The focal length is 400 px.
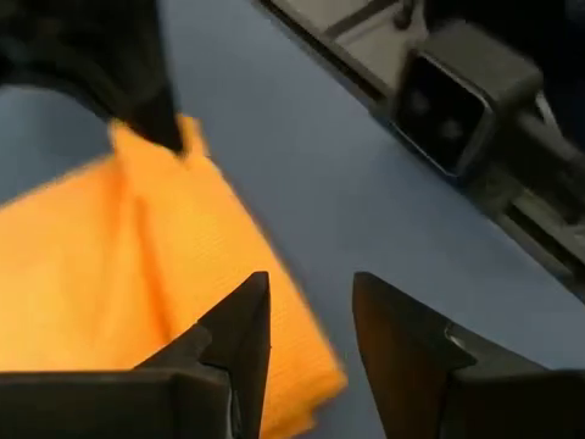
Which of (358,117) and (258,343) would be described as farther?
(358,117)

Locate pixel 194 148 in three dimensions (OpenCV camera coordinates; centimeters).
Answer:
(-4.7, -3.4, 18.7)

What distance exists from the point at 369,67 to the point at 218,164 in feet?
0.329

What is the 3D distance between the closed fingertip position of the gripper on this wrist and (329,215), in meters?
0.078

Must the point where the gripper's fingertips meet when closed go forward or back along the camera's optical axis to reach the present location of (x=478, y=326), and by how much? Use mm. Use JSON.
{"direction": "forward", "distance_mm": 43}

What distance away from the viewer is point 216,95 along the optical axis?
23.0 centimetres

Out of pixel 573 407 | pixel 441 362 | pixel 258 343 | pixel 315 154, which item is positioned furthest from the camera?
pixel 315 154

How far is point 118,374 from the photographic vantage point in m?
0.036

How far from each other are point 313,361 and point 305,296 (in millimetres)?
40

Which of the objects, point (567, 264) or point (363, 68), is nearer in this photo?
point (567, 264)

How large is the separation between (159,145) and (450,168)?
0.131 meters

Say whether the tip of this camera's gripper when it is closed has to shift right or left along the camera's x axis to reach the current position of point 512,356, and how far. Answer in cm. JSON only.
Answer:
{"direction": "right", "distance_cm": 3.0}

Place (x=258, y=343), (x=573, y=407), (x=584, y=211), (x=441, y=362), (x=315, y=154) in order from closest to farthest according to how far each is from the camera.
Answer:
(x=573, y=407) < (x=441, y=362) < (x=258, y=343) < (x=584, y=211) < (x=315, y=154)

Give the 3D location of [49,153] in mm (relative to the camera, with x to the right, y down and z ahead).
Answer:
(-145, -40, 227)

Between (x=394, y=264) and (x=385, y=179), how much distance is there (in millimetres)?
42

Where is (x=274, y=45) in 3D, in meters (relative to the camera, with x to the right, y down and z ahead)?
(-0.011, -0.107, 0.243)

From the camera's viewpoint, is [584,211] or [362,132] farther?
[362,132]

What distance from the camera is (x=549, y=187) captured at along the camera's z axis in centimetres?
15.9

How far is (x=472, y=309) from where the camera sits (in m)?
0.156

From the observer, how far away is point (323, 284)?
0.168 meters

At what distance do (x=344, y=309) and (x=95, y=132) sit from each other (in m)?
0.179

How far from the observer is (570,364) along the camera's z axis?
0.143 meters

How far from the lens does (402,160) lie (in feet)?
0.630

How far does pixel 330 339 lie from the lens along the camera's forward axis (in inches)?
6.19

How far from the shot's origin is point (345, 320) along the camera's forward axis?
0.160m

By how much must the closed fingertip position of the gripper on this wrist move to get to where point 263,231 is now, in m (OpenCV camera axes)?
(-0.018, -0.015, 0.074)

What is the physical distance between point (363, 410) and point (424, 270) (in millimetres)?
60
